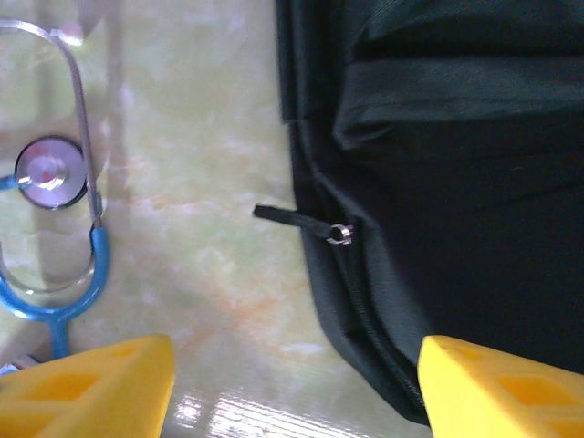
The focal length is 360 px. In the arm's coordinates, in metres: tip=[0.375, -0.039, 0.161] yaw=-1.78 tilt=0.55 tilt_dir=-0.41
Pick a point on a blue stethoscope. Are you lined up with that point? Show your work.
Blue stethoscope: at (58, 317)
Where the gripper would land: (270, 269)
Error right in the image ≈ -0.132 m
Error up in the image ≈ -0.029 m
Image right, in the arm's axes = (cos(yaw), sin(yaw)) = (cos(-1.78), sin(-1.78)) = (-0.208, -0.978)
Image up, in the arm's axes = (-sin(yaw), cos(yaw)) = (0.978, -0.208)
Move = error right · image right + error up · image up = -0.132 · (-0.208, -0.978) + (-0.029) · (0.978, -0.208) = (-0.001, 0.135) m
Goal = tip + move = (0.375, -0.039) + (-0.001, 0.135) = (0.374, 0.096) m
Length of the move = √((-0.001)² + 0.135²) = 0.135 m
Lined up (within 0.02 m)? 0.135 ≥ 0.02, so no
